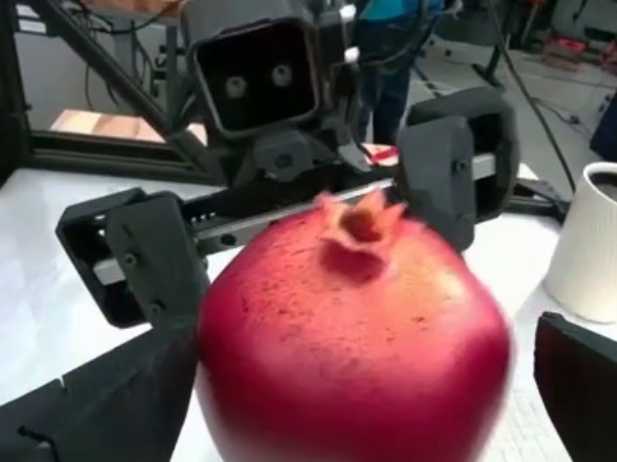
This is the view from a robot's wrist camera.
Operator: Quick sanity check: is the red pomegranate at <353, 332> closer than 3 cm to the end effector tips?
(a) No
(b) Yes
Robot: (b)
